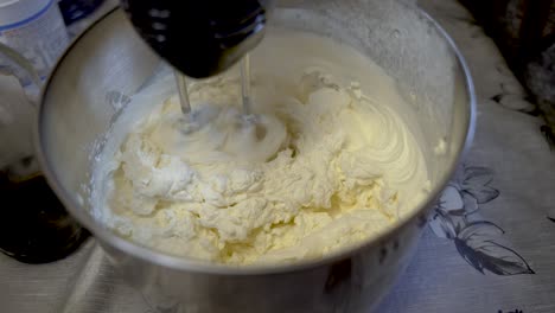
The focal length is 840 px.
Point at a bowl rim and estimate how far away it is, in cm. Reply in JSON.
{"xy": [244, 269], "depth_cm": 41.1}
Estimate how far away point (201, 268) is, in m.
0.41
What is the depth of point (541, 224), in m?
0.57
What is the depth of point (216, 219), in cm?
53.8
